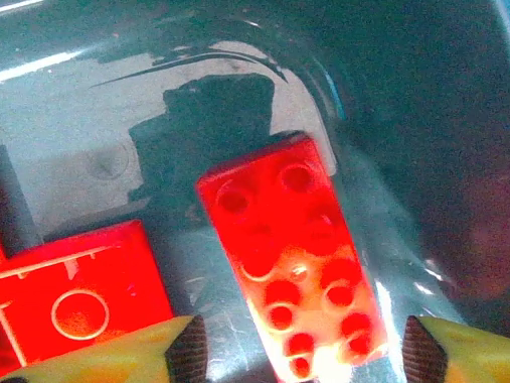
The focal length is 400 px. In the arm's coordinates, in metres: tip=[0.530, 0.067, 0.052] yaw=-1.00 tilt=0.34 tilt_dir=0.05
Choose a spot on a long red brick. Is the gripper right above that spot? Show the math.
Long red brick: pixel (293, 246)
Going straight down, the gripper lands at: (296, 309)
Offset right in the picture ≈ 0.000 m
Offset up in the picture ≈ 0.018 m
Picture right, in the arm's axes = (cos(yaw), sin(yaw)) = (cos(-1.00), sin(-1.00)) = (0.540, -0.841)
Picture up, in the arm's axes = (-sin(yaw), cos(yaw)) = (0.841, 0.540)
Move = offset right * picture right + offset up * picture up = 0.000 * (0.540, -0.841) + 0.018 * (0.841, 0.540) = (0.015, 0.010) m
New position = tip + move = (0.530, 0.067) + (0.015, 0.010) = (0.545, 0.077) m
Length of the move = sqrt(0.015^2 + 0.010^2) = 0.018 m
Lined up (within 0.02 m)? 0.018 < 0.02, so yes
